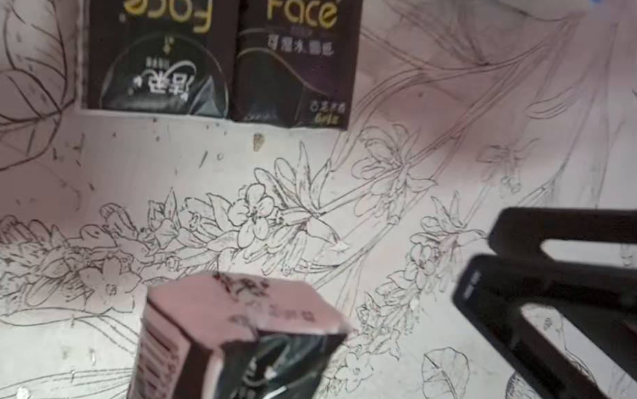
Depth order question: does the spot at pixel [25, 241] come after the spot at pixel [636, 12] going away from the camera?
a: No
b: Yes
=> a
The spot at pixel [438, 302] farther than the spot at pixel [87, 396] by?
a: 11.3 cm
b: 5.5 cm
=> a
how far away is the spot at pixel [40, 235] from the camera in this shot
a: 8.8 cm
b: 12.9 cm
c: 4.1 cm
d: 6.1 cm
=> b
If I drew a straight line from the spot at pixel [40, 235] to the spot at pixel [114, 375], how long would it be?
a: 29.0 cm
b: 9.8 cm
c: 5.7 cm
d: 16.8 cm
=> c
